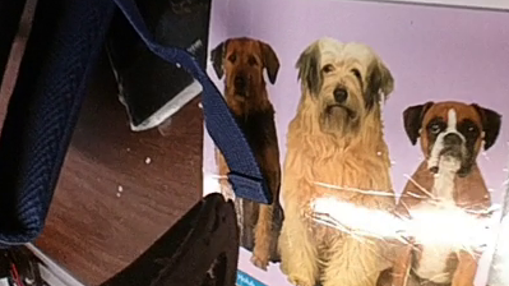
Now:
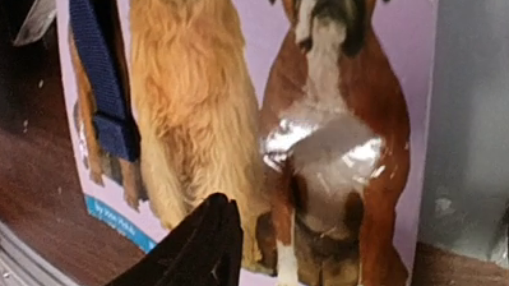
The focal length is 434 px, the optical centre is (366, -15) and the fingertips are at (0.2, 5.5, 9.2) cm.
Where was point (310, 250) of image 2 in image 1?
out of view
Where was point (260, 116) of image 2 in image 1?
[396, 208]
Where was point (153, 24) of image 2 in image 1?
[312, 145]
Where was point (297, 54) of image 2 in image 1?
[428, 174]
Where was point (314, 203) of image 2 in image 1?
[425, 261]
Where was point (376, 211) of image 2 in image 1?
[466, 263]
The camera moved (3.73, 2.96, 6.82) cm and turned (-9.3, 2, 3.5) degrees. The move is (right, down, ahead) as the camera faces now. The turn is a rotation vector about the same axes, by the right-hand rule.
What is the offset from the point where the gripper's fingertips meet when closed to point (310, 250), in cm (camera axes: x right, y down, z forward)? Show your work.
Match in image 1: out of view, so can't triangulate
Estimated depth: about 9.9 cm
Right of the camera: about -1.5 cm
Down from the camera: about 7.0 cm
From the fingertips = (right, down, depth) - fingertips = (-1.5, 7.0, 9.9) - (0.2, 5.5, 9.2) = (-1.7, 1.5, 0.7) cm
Would closing now pinch that exact spot? maybe
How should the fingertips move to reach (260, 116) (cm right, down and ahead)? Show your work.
Match in image 1: (396, 208)
Lens distortion: too large to triangulate
Estimated depth: about 10.2 cm
Right of the camera: about -2.6 cm
Down from the camera: about 3.2 cm
From the fingertips = (right, down, depth) - fingertips = (-2.6, 3.2, 10.2) - (0.2, 5.5, 9.2) = (-2.8, -2.3, 1.0) cm
Would closing now pinch that exact spot? no
